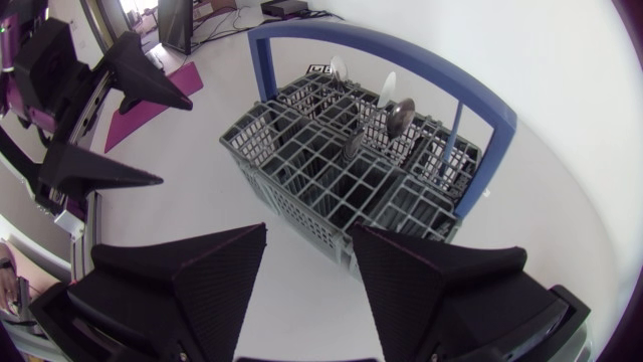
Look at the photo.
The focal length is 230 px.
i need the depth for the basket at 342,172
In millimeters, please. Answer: 175 mm.
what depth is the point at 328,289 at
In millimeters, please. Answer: 231 mm.
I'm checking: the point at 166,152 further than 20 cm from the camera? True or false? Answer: True.
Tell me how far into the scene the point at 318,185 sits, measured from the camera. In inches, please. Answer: 6.8 in.
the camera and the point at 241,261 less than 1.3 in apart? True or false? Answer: False.
